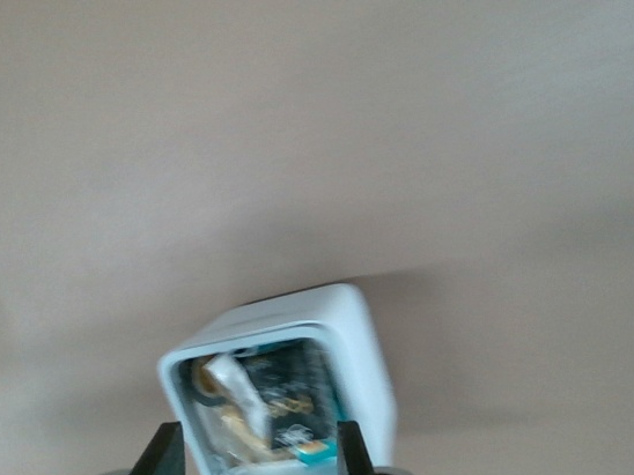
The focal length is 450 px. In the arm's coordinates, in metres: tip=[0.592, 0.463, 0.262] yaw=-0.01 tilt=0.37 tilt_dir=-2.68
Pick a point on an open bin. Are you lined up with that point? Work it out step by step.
Open bin: at (360, 346)
Where the gripper would land: (367, 270)
Error right in the picture ~ 0.006 m
Error up in the picture ~ -0.044 m
Picture right, in the arm's axes = (cos(yaw), sin(yaw)) = (cos(-0.01), sin(-0.01)) = (1.000, -0.010)
Picture up, in the arm's axes = (-sin(yaw), cos(yaw)) = (0.010, 1.000)
Move = error right * picture right + error up * picture up = 0.006 * (1.000, -0.010) + (-0.044) * (0.010, 1.000) = (0.006, -0.044) m
Goal = tip + move = (0.592, 0.463) + (0.006, -0.044) = (0.598, 0.419) m
Distance to move = sqrt(0.006**2 + (-0.044)**2) = 0.044 m
Lined up (within 0.02 m)? 0.044 >= 0.02, so no
